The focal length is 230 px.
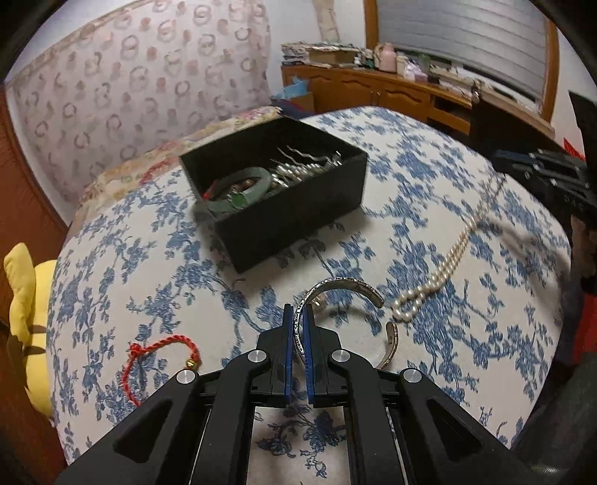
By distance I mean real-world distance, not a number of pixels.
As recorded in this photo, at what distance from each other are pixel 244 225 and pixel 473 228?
21.6cm

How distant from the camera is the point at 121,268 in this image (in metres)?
0.184

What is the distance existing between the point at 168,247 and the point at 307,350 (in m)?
0.174

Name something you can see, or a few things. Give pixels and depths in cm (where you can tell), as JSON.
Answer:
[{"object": "bed", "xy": [429, 179], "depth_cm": 23.3}, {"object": "open black jewelry box", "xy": [299, 209], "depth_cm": 16.0}, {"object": "green jade bangle", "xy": [239, 187]}, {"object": "silver cuff bracelet", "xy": [338, 289]}]

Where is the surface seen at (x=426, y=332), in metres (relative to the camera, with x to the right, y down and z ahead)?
(0.086, 0.053, 0.131)

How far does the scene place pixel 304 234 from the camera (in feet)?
0.607

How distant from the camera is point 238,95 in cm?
169.1

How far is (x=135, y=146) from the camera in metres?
1.431

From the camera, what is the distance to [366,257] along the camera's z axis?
0.173 metres

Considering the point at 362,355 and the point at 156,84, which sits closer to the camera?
the point at 362,355

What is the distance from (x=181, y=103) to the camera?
4.781 feet

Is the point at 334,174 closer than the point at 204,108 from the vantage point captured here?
Yes

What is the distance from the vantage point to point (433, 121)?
39.82 inches

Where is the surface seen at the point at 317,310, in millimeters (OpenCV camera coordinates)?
(13, 38, 150)

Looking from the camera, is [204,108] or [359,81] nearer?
[359,81]

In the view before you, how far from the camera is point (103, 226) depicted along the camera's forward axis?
0.772 ft

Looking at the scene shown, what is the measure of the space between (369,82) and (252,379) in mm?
1683

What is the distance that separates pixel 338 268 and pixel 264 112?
1.380m
